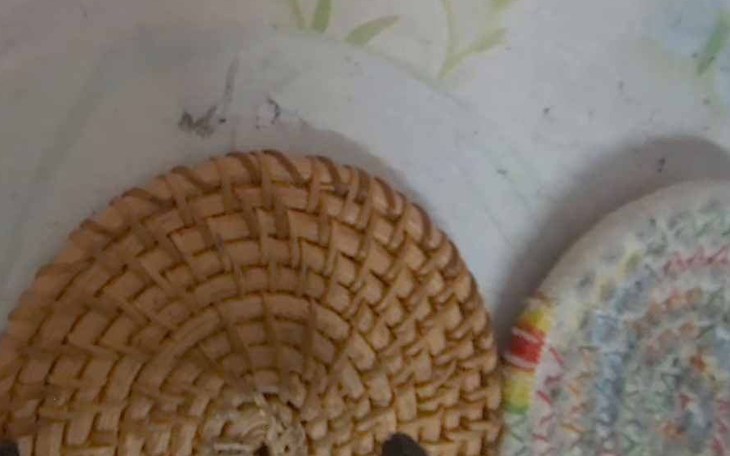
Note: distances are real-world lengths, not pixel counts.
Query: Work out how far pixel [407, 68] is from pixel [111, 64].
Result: 2.4 inches
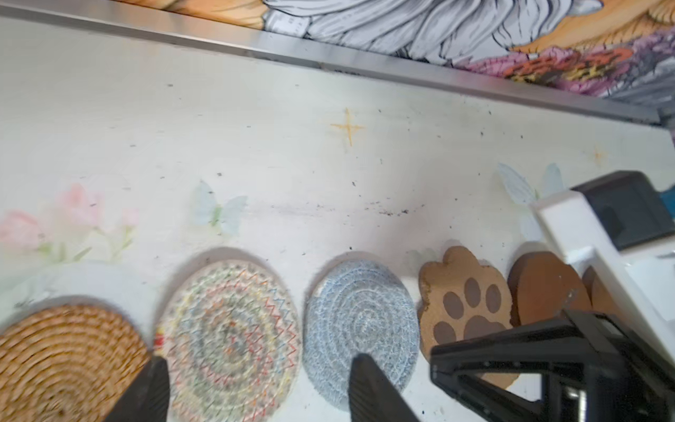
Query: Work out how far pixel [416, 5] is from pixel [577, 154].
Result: 12.1 inches
